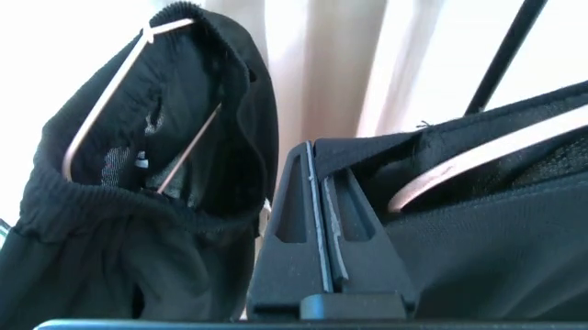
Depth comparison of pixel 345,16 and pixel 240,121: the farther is pixel 345,16.
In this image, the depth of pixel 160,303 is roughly 27.0 cm.
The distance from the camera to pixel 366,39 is 55.7 cm.
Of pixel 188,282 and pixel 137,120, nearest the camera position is pixel 137,120.
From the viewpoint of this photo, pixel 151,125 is 26.9 cm away.
